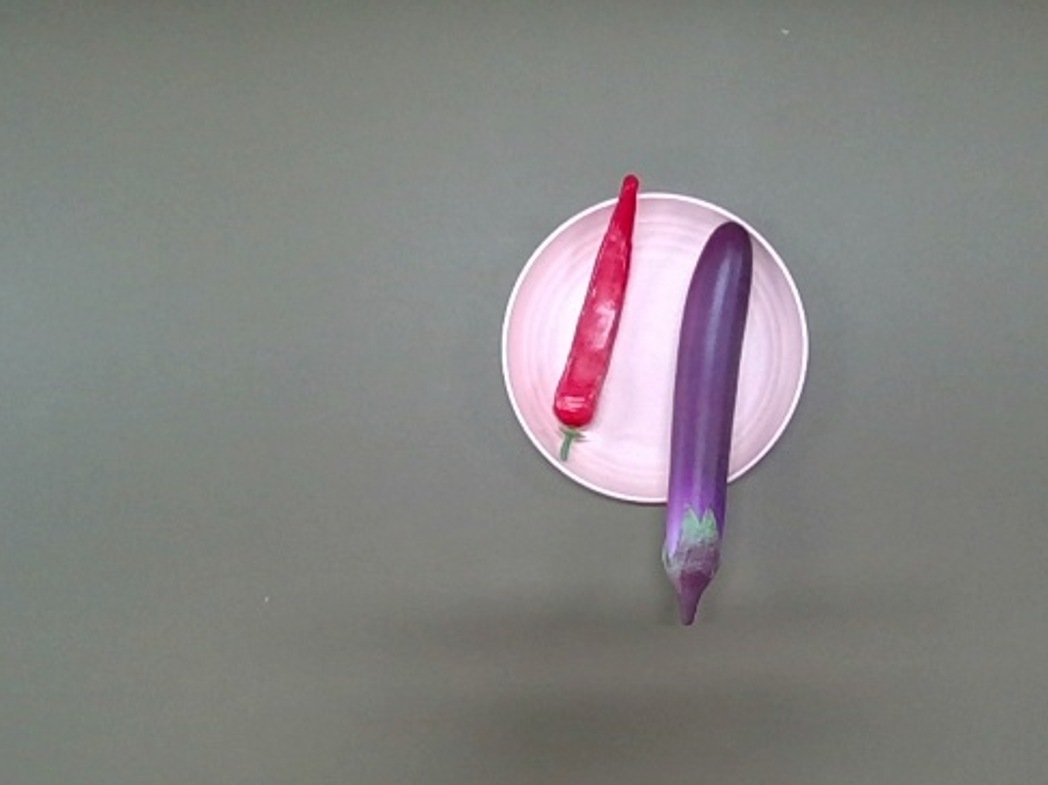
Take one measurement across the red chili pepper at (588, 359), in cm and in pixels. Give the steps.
Real size: about 17.0 cm
Edges: (561, 451), (637, 195)
Apparent size = sqrt((637 - 561)^2 + (451 - 195)^2) = 267 px
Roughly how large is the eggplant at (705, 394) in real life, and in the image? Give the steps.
Real size: about 24.4 cm
Edges: (681, 615), (725, 223)
Apparent size = sqrt((725 - 681)^2 + (615 - 223)^2) = 394 px
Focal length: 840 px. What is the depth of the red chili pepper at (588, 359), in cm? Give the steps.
Depth = focal length * real size / apparent size = 840 * 17.0 / 267 = 53.5 cm
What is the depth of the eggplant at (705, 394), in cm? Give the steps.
Depth = focal length * real size / apparent size = 840 * 24.4 / 394 = 52.0 cm
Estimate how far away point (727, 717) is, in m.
0.58
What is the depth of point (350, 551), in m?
0.58
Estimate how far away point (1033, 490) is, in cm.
56.2
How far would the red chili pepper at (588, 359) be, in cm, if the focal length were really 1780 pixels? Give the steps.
Depth = focal length * real size / apparent size = 1780 * 17.0 / 267 = 113.3 cm
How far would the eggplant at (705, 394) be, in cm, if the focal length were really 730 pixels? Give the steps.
Depth = focal length * real size / apparent size = 730 * 24.4 / 394 = 45.2 cm
